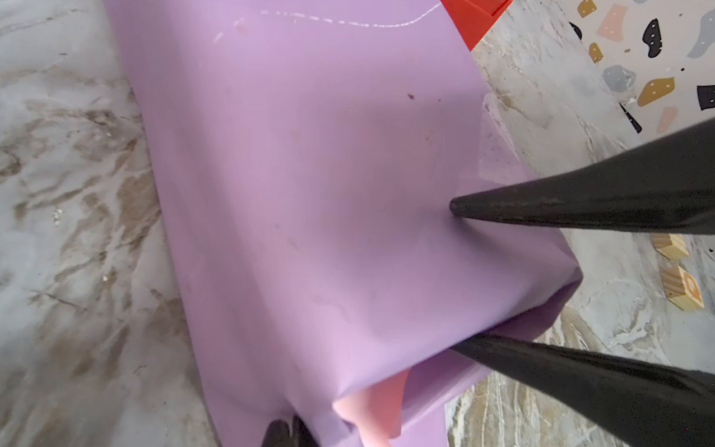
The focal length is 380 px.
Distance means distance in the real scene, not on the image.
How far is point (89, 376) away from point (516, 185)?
0.147 m

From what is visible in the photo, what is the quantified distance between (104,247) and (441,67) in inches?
5.79

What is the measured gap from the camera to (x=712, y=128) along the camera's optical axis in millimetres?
91

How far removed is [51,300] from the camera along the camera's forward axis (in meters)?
0.112

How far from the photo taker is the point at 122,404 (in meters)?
0.115

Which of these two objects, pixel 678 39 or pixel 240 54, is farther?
pixel 678 39

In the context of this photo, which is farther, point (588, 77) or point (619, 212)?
point (588, 77)

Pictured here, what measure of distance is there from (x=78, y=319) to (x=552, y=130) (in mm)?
419

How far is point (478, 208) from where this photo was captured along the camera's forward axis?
12.2cm

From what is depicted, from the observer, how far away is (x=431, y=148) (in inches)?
5.38

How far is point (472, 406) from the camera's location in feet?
0.691

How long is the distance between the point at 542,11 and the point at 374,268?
1.798 feet

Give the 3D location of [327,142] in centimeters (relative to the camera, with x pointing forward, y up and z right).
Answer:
(10.5, 2.1, -0.9)

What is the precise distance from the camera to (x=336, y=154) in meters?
0.106

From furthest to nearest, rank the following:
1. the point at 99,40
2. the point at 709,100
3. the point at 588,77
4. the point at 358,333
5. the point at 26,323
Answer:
1. the point at 709,100
2. the point at 588,77
3. the point at 99,40
4. the point at 26,323
5. the point at 358,333

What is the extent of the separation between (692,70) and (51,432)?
73.7cm

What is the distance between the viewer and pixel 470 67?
172mm

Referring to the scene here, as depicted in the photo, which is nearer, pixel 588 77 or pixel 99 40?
pixel 99 40

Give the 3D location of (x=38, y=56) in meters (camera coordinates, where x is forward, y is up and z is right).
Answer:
(0.138, 0.065, -0.133)

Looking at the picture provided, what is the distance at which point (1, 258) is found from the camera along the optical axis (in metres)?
0.108

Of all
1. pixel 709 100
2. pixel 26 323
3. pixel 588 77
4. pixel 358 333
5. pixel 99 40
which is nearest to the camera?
pixel 358 333

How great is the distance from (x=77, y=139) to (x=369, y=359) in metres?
0.140

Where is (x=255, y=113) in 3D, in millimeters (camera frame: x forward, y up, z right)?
(92, 26, -26)
